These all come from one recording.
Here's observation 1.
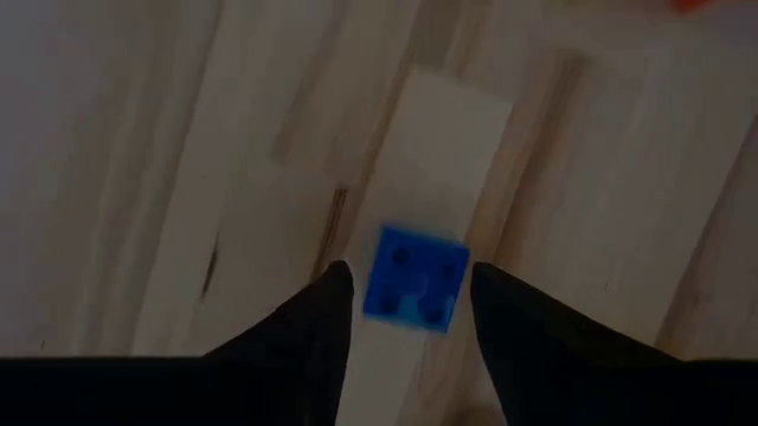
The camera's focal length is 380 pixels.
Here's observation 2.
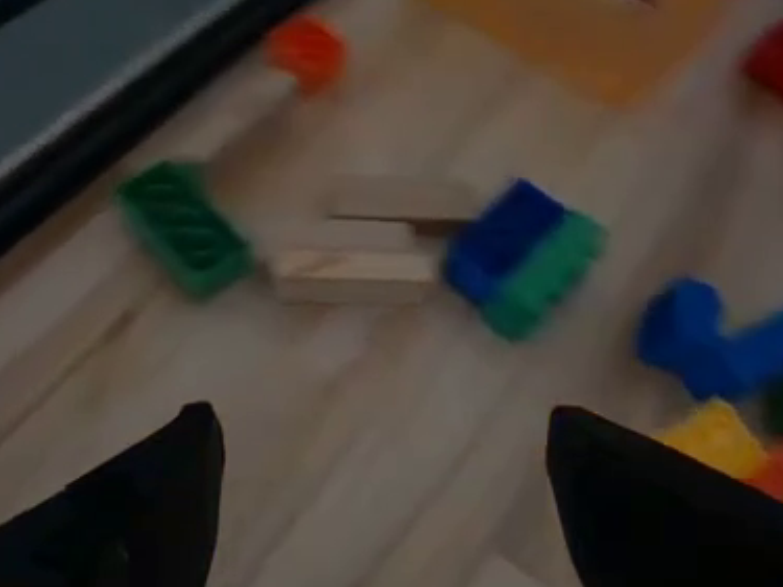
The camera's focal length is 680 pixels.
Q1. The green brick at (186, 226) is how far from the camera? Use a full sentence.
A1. The distance between the lens and the green brick at (186, 226) is 30.5cm.

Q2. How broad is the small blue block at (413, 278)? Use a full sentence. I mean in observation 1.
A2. The true width of the small blue block at (413, 278) is 3.0cm.

